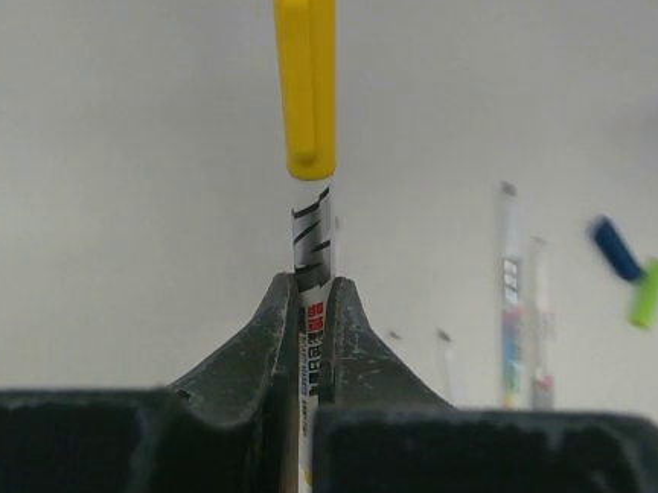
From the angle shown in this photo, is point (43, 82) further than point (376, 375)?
Yes

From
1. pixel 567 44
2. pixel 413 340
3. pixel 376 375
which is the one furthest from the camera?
pixel 567 44

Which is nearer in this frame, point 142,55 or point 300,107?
point 300,107

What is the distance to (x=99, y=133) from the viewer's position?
26.6 cm

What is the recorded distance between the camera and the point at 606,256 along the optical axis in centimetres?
34.6

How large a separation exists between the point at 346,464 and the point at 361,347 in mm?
66

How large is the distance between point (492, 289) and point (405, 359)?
0.208 ft

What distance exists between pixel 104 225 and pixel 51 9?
4.00 inches

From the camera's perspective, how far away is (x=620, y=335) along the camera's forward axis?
0.343m

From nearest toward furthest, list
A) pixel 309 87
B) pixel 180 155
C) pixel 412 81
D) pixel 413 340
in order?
pixel 309 87 < pixel 180 155 < pixel 413 340 < pixel 412 81

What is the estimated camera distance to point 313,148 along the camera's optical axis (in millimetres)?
125

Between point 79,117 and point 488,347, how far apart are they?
22.8 centimetres

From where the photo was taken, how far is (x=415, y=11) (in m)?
0.329

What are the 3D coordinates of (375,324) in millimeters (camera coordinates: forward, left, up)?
(295, -23, -38)

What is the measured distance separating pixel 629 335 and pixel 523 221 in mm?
96

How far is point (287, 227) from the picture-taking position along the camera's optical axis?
0.942ft

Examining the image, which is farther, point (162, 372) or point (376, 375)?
point (162, 372)

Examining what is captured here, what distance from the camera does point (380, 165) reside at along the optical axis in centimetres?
30.8

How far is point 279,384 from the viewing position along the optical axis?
8.4 centimetres

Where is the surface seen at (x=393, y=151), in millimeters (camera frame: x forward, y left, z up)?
(312, -34, 50)

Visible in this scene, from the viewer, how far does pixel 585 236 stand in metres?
0.345

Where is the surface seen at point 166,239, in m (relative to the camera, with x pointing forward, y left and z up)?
(0.269, 0.072, 0.003)

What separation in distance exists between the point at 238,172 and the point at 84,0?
105mm
